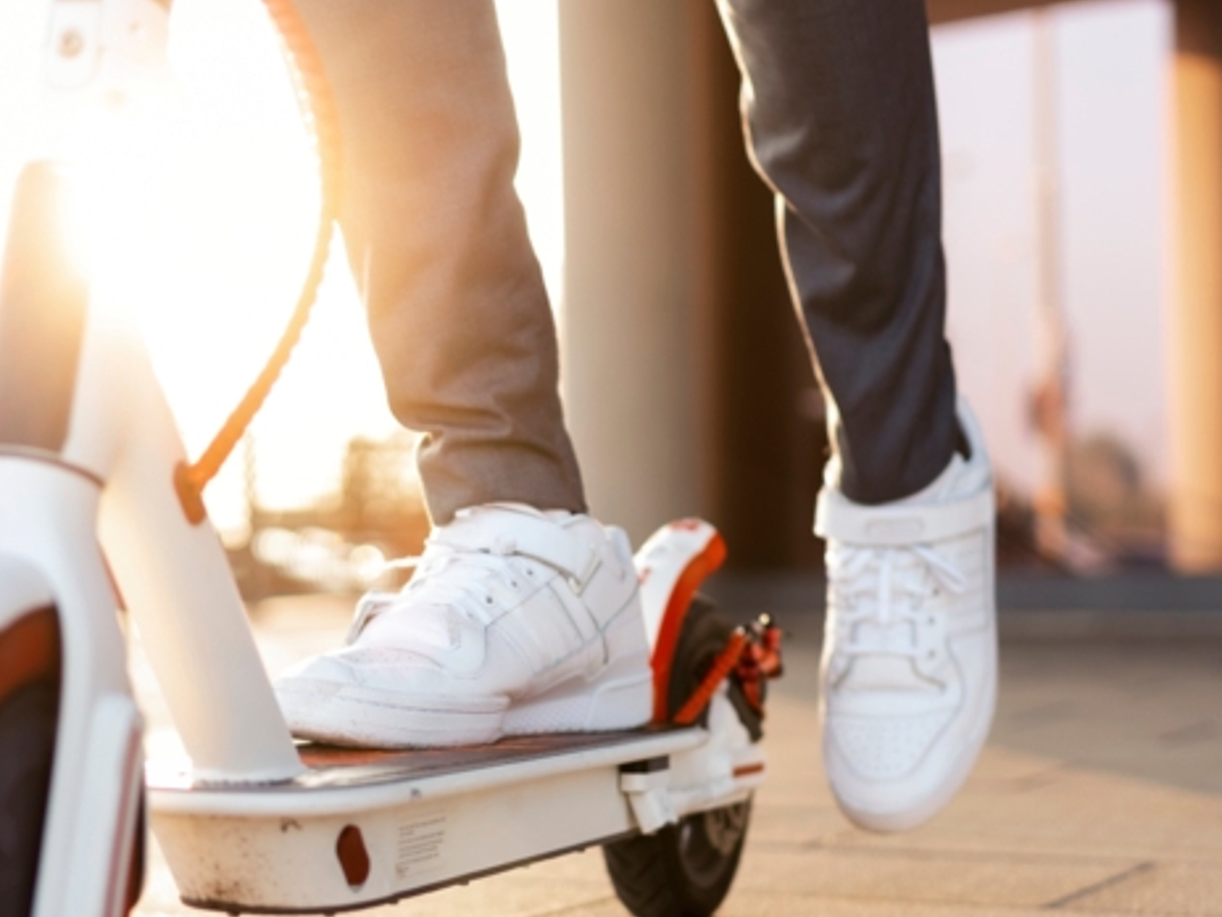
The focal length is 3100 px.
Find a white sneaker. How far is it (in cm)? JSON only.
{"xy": [909, 644], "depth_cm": 165.4}
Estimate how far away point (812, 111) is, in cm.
159.9
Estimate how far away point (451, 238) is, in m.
1.557
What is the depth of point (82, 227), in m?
1.252
